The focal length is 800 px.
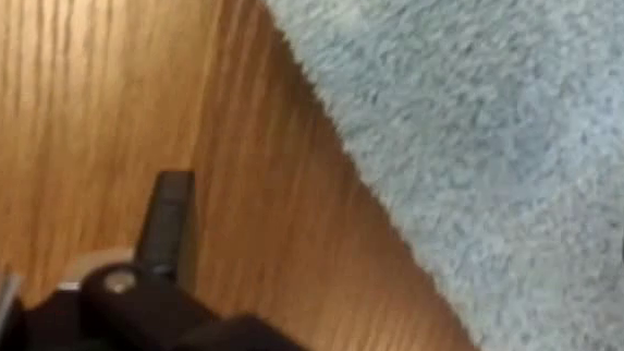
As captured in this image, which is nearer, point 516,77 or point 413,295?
point 516,77

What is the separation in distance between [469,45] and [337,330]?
3.70 inches

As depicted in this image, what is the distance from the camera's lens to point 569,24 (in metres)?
0.19

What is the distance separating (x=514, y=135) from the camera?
7.84 inches

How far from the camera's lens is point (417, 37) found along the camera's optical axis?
19.0cm

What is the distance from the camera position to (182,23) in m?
0.20

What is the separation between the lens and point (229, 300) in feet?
0.76

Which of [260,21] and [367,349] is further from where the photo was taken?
[367,349]

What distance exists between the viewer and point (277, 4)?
0.19m

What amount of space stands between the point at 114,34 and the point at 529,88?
4.08 inches

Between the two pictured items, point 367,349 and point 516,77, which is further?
point 367,349

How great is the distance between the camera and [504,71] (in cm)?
19.1

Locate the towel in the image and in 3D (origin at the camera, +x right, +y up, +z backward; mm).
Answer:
(566, 13), at (59, 38, -185)

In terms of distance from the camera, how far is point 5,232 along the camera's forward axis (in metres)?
0.23

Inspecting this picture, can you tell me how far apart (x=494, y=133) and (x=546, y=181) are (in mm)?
19

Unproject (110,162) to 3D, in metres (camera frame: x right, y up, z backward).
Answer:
(-0.055, 0.004, -0.216)

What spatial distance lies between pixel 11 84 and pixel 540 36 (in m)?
0.14

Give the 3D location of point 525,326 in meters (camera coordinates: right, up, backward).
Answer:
(0.057, -0.040, -0.220)
